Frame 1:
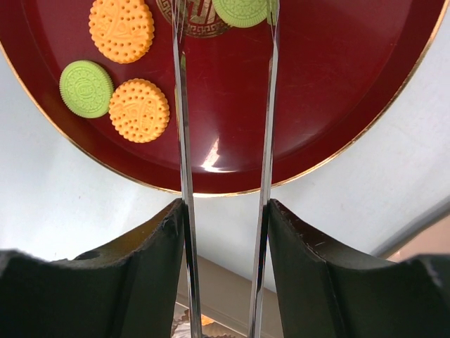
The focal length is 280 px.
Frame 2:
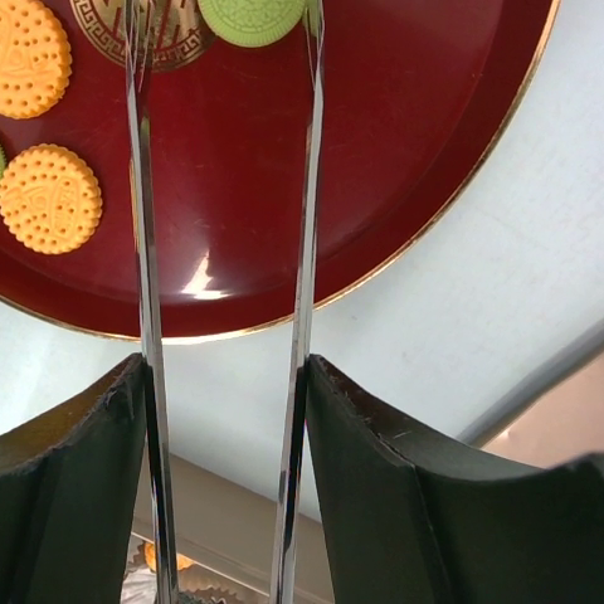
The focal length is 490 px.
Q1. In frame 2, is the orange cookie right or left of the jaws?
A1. left

